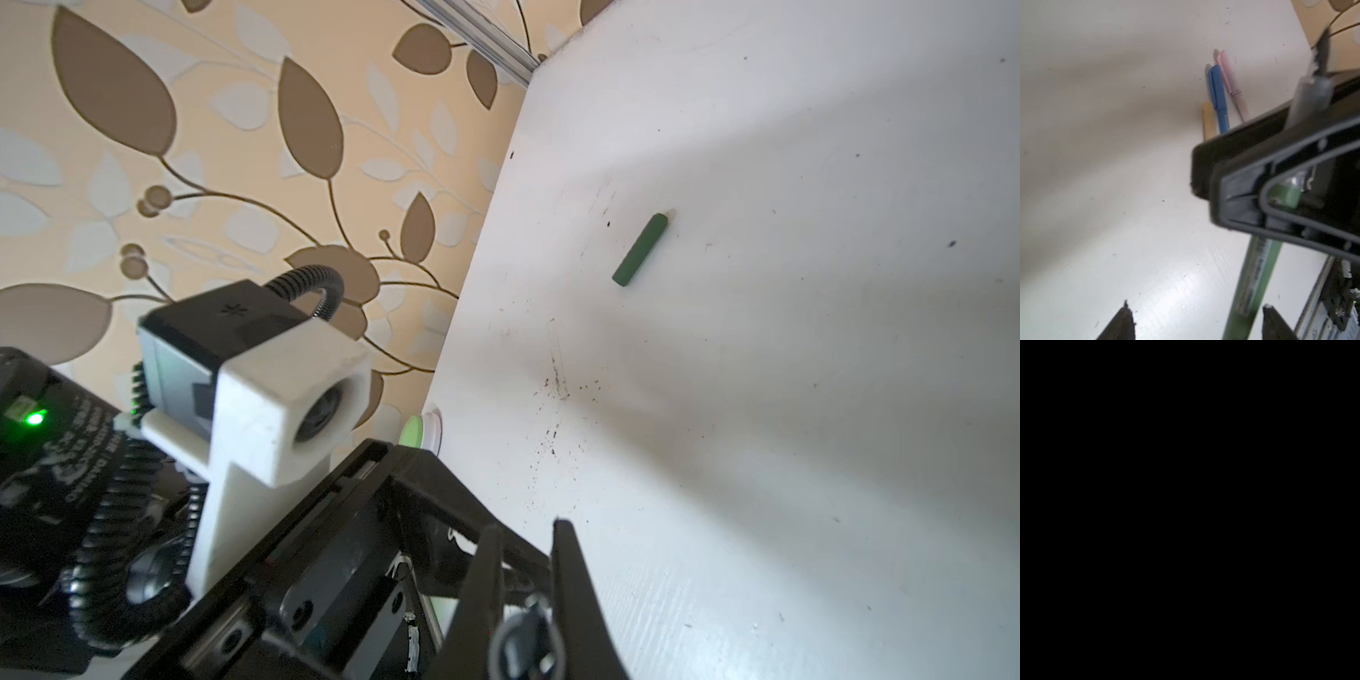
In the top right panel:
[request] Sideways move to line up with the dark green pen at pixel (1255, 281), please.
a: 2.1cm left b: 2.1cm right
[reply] b
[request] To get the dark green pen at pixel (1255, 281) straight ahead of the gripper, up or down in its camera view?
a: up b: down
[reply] a
